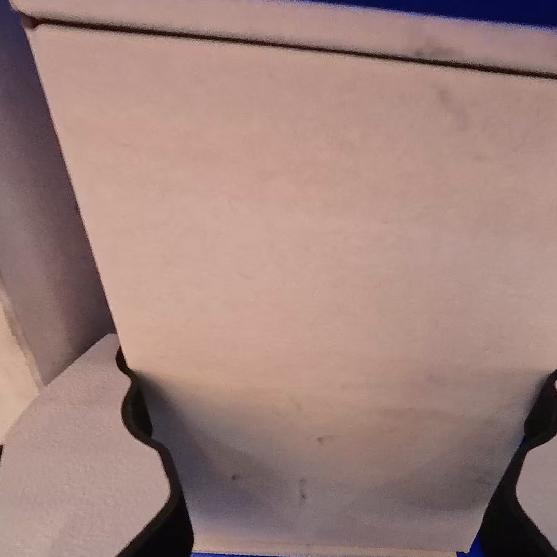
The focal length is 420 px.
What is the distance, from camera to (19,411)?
119mm

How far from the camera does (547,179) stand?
0.07 metres

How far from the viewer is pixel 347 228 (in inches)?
3.25

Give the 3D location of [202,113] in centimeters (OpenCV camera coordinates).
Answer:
(-1.1, -2.6, 7.7)

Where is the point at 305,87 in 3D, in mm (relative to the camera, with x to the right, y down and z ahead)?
(5, -29, 72)

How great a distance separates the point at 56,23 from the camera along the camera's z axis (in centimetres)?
7.6

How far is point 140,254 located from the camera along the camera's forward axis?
9.2 centimetres

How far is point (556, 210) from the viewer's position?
0.07m

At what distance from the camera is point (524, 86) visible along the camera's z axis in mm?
66

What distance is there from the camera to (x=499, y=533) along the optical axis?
0.06 m

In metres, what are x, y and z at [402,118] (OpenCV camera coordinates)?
(0.021, -0.025, 0.072)

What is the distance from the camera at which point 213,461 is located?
0.12 meters

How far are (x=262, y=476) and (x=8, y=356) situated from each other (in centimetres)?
7.3
